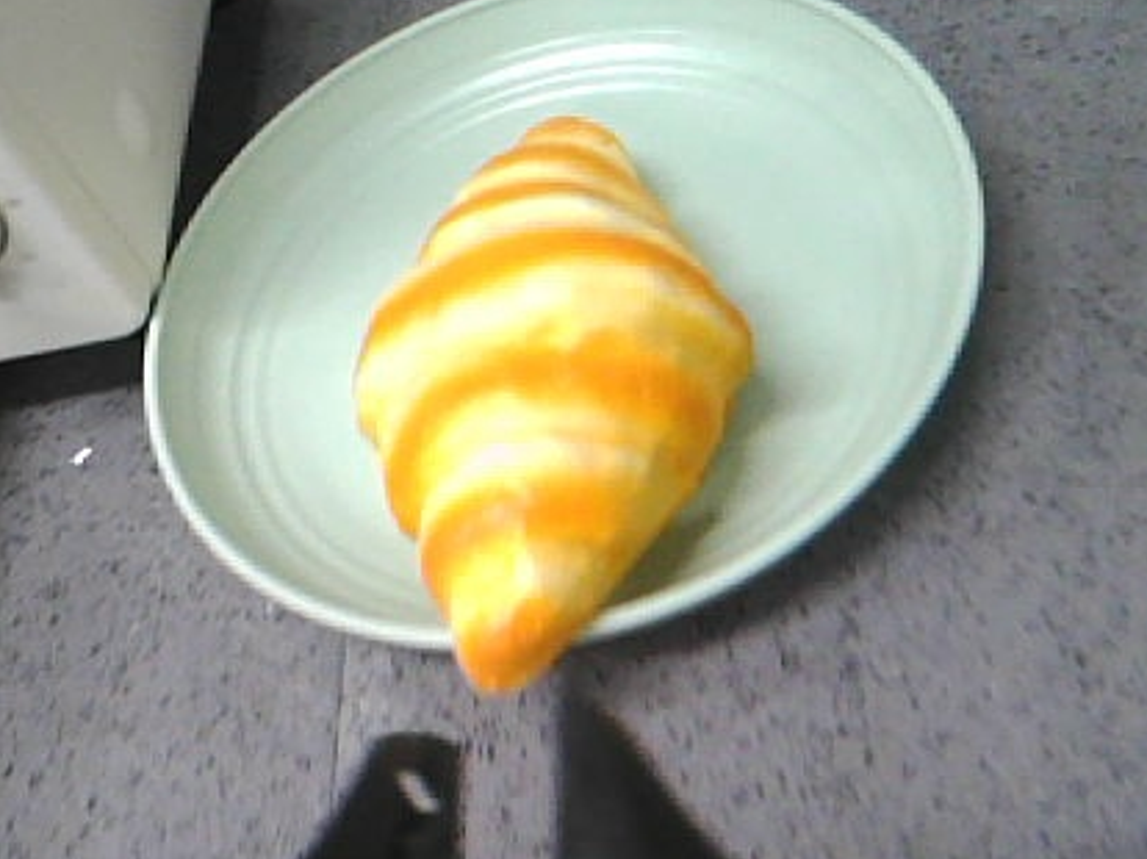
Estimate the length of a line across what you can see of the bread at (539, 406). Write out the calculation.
Physical span ~ 7.3 cm
Opposite edges: (392, 289), (672, 511)
Span in pixels = sqrt((672 - 392)**2 + (511 - 289)**2) = 357 px
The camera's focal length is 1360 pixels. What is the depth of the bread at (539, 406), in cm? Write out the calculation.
Distance = focal length * physical span / span in pixels = 1360 * 7.3 / 357 = 27.8 cm
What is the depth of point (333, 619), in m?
0.28
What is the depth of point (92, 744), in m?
0.31
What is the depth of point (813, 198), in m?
0.33
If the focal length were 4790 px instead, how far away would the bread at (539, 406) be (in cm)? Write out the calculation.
Distance = focal length * physical span / span in pixels = 4790 * 7.3 / 357 = 97.9 cm
